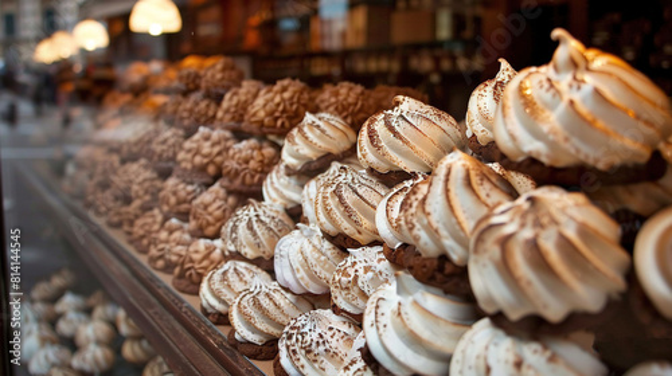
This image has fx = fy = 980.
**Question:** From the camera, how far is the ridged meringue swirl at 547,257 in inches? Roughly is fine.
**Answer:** 19

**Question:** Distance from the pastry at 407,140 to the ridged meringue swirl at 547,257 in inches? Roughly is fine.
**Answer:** 8

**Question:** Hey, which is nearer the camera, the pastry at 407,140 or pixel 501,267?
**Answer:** pixel 501,267

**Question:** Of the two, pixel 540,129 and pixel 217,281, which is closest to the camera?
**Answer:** pixel 540,129

